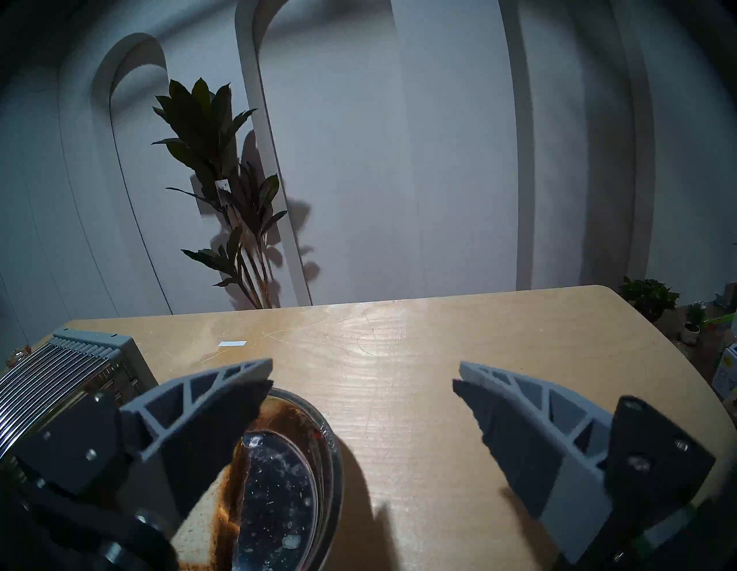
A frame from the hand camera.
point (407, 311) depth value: 38.2cm
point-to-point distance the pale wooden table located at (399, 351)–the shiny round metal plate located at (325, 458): 15.8cm
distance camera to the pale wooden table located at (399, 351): 30.7cm
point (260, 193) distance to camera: 147.8cm
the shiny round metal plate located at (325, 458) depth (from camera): 16.7cm
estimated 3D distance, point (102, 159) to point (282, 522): 256.8cm
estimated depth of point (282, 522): 15.9cm
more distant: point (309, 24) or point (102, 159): Point (102, 159)
